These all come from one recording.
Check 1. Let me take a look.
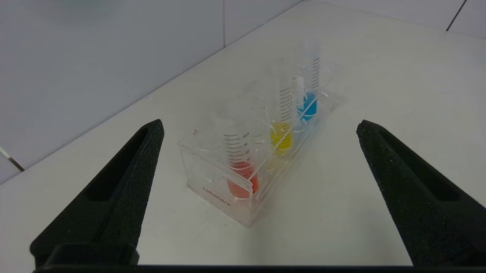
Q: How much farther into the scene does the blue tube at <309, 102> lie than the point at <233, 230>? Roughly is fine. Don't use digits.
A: Sixty-six millimetres.
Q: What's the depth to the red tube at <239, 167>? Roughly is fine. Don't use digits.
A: Two hundred twenty-two millimetres.
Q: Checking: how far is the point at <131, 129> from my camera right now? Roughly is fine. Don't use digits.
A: Three hundred fifty-three millimetres.
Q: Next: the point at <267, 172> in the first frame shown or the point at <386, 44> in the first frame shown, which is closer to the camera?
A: The point at <267, 172> in the first frame shown.
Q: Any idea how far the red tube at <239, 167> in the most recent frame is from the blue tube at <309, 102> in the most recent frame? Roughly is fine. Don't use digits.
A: One hundred fifty-one millimetres.
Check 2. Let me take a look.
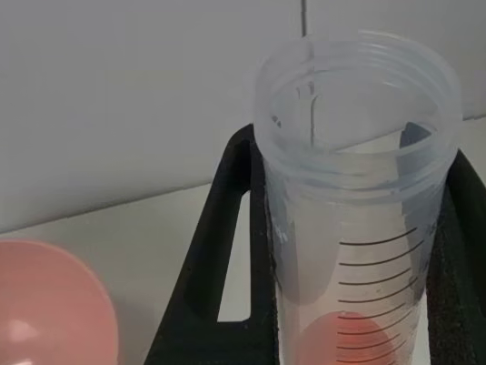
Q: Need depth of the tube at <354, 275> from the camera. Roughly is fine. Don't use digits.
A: One hundred five millimetres.
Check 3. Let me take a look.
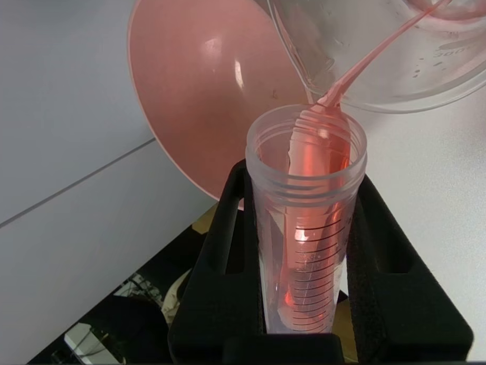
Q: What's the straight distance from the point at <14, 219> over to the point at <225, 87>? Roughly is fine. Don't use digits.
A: Two hundred forty-four millimetres.
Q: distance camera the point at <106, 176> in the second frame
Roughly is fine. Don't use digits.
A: Four hundred nineteen millimetres.
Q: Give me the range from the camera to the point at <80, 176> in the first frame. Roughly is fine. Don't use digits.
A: Two hundred ninety-eight millimetres.
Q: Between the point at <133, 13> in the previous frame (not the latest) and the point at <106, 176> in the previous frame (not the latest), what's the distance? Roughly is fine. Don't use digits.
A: One hundred thirty-two millimetres.
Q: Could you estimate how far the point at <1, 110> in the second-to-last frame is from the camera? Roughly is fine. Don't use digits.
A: Three hundred fifty-six millimetres.
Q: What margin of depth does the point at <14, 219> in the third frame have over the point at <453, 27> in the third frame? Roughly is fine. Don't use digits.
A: One hundred seventy-seven millimetres.
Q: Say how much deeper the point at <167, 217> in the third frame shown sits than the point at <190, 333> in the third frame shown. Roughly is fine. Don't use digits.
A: Five hundred ninety-three millimetres.
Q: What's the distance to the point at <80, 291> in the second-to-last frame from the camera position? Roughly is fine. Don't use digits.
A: Three hundred thirty millimetres.
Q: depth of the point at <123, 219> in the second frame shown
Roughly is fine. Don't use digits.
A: Four hundred thirty-five millimetres.
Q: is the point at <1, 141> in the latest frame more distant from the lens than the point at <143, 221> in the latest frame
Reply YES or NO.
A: NO.
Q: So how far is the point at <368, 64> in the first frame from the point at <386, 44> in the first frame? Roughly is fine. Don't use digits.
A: One hundred twenty-two millimetres.
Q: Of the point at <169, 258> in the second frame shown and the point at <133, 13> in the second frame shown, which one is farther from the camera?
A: The point at <169, 258> in the second frame shown.
